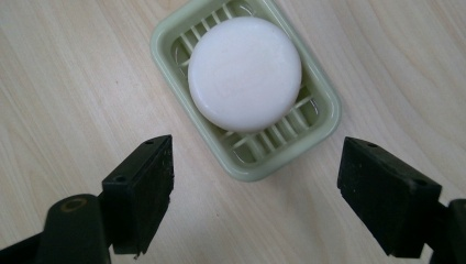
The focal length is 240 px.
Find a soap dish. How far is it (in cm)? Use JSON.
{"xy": [251, 154], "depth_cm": 16.9}
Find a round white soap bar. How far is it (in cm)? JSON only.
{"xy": [245, 63], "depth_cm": 13.0}
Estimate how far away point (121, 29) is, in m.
0.191
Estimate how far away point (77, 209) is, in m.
0.060
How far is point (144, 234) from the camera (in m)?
0.071
